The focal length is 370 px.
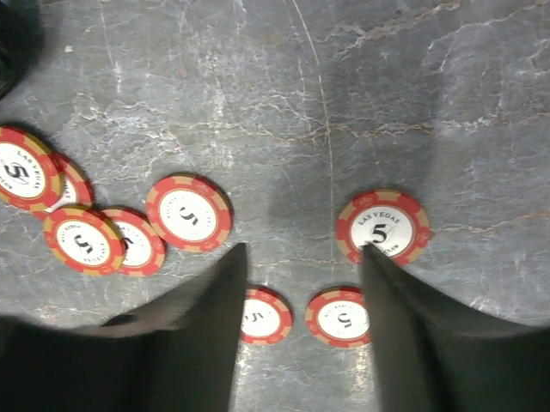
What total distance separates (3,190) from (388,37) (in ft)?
0.59

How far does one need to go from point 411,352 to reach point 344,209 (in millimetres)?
89

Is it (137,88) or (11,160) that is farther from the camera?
(11,160)

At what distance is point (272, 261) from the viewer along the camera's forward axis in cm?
17.9

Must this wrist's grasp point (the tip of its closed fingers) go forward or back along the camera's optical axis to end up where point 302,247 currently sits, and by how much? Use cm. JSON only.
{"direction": "forward", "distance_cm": 2.3}

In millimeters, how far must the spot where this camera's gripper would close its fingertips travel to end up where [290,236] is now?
22

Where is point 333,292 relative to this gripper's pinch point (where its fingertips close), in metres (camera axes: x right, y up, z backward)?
(0.017, -0.024, -0.029)

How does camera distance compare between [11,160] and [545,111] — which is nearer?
[545,111]

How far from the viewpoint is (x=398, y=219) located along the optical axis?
0.15 metres

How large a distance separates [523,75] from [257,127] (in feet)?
0.32

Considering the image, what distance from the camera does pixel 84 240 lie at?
0.19 metres

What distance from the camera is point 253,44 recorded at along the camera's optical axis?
0.13 m

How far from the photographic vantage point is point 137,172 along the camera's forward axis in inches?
6.67

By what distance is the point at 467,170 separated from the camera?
13.9 cm

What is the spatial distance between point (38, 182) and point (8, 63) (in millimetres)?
54

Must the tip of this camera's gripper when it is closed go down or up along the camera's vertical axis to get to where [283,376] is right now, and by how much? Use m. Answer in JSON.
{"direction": "down", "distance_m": 0.084}

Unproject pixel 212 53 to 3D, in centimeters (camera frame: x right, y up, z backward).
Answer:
(-2.2, 5.6, -13.8)

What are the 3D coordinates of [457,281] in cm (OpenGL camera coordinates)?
(8.4, -3.5, -16.4)

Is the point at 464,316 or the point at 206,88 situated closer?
the point at 464,316

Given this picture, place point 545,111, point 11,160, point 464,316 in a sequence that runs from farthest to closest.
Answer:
point 11,160 > point 545,111 > point 464,316

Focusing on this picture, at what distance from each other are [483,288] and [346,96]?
0.11 m

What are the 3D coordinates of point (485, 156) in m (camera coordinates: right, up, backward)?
(0.081, 0.019, -0.135)

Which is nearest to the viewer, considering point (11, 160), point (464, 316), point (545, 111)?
point (464, 316)

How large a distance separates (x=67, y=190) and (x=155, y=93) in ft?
0.22

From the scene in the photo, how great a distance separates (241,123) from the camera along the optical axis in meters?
0.15

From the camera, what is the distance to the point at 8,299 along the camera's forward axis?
0.757 feet

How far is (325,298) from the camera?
0.592 feet
